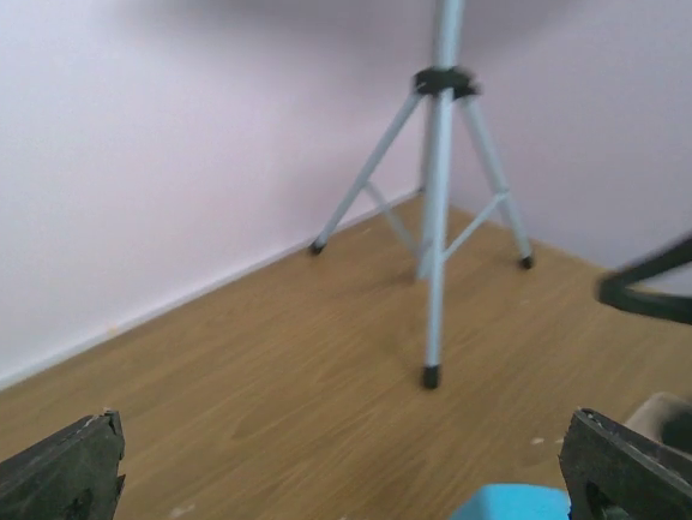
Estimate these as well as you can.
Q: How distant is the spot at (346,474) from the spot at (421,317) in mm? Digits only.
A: 241
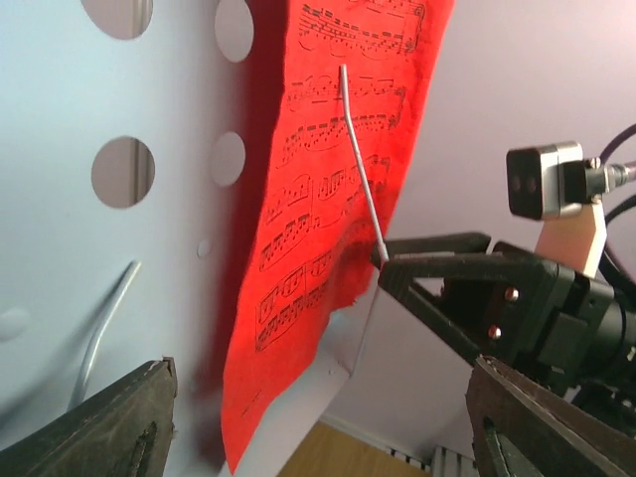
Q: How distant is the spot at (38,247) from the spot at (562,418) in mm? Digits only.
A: 113
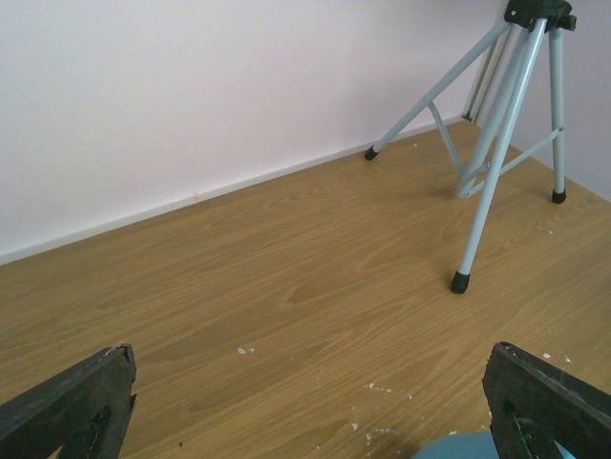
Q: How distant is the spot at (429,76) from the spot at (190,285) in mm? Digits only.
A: 584
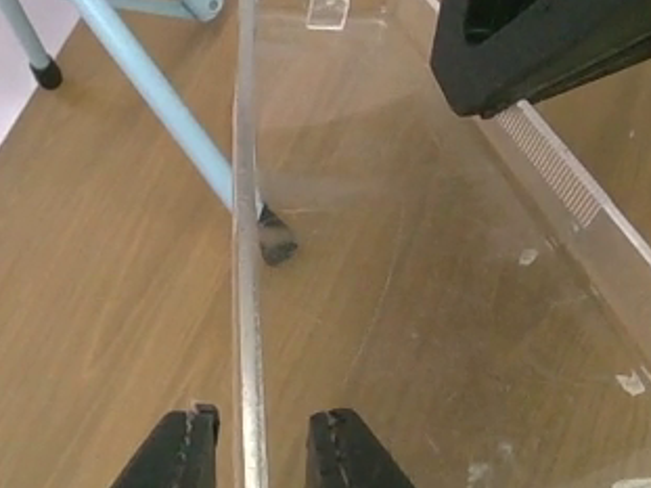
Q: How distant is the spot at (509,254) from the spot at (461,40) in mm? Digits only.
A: 182
